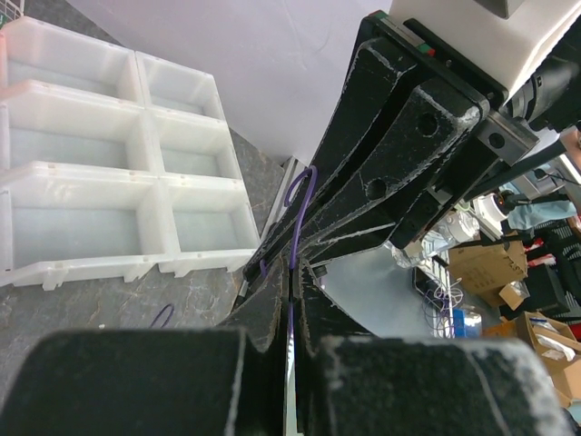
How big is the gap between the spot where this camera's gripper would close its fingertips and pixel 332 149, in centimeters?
5.3

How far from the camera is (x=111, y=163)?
53.4 cm

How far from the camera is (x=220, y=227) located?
0.607m

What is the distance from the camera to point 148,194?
483 mm

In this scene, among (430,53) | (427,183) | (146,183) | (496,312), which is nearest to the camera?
(430,53)

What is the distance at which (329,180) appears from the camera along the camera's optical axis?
157 mm

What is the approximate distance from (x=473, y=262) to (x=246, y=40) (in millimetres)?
2474

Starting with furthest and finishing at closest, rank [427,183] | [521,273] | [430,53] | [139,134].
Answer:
[521,273] → [139,134] → [427,183] → [430,53]

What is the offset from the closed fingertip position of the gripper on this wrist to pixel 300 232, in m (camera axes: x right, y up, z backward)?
(0.005, 0.013, -0.012)

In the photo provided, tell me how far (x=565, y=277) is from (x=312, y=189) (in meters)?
3.144

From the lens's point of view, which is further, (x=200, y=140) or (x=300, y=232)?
(x=200, y=140)

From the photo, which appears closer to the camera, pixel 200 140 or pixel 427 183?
pixel 427 183

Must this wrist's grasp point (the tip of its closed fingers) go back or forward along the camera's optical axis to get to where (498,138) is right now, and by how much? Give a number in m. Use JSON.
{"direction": "back", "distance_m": 0.021}

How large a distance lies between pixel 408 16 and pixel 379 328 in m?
0.693

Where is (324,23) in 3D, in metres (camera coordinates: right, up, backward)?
(0.049, 0.339, -0.613)

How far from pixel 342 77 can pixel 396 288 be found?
0.487m

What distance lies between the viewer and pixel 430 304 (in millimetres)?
903

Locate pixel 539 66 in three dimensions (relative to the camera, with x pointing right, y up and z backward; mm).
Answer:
(118, 73, -170)

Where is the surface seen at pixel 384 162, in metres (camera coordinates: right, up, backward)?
(0.035, 0.022, -0.139)

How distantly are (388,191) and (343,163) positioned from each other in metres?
0.023

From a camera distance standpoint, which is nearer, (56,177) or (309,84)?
(56,177)

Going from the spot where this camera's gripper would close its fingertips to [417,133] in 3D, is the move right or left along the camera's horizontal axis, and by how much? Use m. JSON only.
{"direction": "right", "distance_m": 0.046}

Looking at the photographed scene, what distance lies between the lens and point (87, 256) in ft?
1.492

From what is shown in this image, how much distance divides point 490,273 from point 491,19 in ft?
9.462

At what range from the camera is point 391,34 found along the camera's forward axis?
0.427 feet

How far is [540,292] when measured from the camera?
2.568 m

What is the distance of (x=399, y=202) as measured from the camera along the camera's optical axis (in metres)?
0.169
